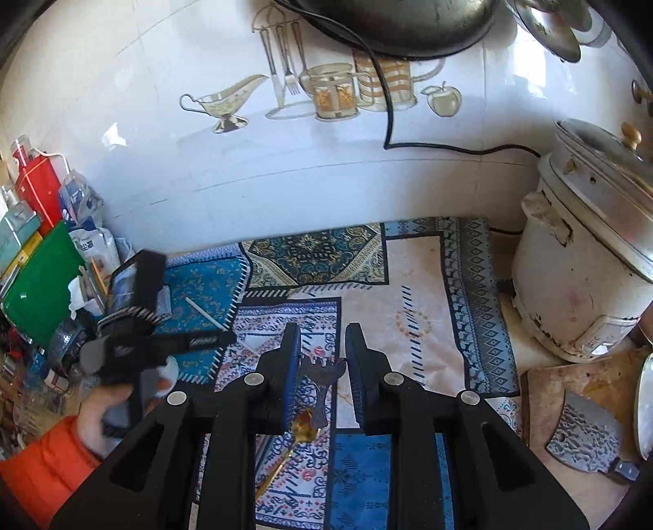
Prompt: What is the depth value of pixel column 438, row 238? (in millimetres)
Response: 368 millimeters.

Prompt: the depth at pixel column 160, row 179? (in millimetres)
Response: 354 millimeters.

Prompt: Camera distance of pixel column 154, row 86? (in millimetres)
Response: 231 millimeters.

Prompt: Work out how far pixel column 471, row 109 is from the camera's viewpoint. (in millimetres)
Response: 231 millimeters.

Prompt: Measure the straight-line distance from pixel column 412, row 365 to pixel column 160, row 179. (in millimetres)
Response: 484 millimeters.

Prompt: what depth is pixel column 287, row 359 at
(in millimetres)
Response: 90 millimeters.

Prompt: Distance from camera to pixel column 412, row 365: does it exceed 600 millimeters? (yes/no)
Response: No.

